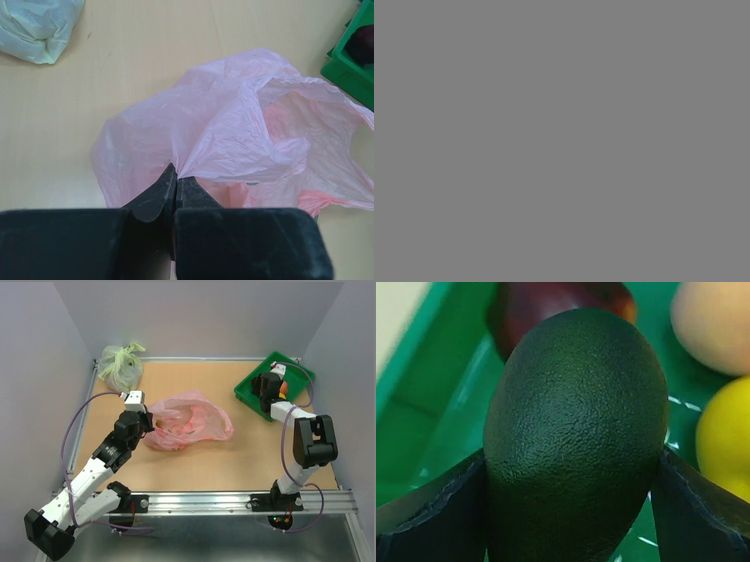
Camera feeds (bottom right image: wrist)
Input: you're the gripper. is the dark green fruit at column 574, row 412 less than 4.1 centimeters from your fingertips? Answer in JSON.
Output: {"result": false}
